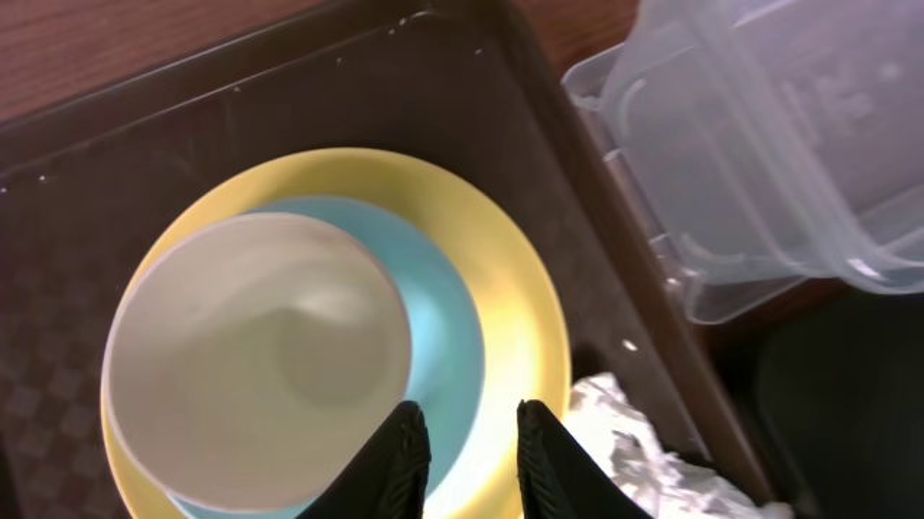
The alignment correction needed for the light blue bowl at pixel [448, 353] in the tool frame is 5 mm to the left and 30 mm down.
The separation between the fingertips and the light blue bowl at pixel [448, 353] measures 70 mm.
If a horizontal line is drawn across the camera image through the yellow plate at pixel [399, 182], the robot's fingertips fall below it.
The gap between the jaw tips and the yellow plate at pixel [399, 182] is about 132 mm.
